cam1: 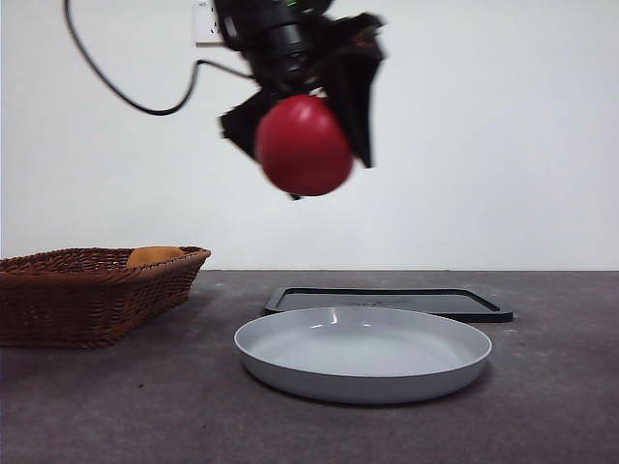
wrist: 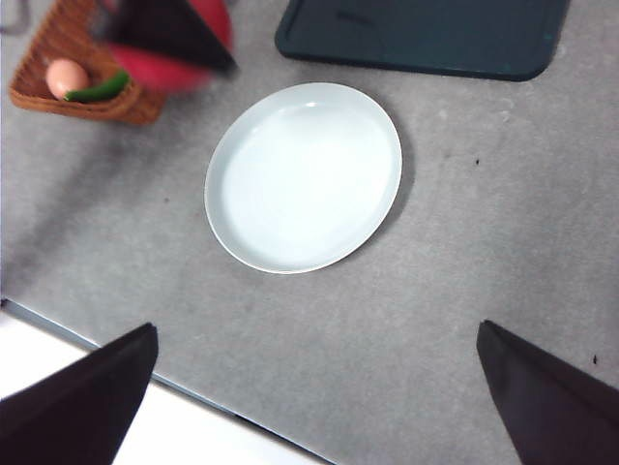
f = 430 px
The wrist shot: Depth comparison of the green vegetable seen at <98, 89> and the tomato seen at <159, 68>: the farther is the green vegetable.
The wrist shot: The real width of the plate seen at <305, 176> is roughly 18.6 centimetres.
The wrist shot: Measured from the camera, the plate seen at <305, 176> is 40.1 centimetres away.
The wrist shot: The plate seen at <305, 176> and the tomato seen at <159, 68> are 16.5 centimetres apart.
